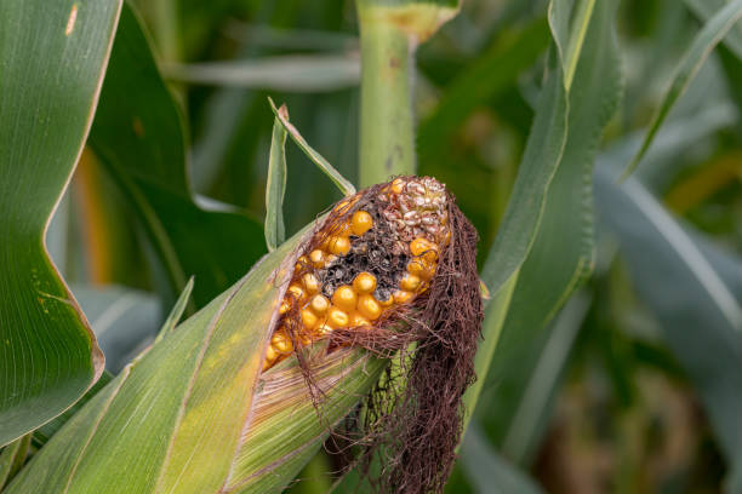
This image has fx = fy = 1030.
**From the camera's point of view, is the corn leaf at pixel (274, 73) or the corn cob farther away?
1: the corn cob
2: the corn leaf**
2

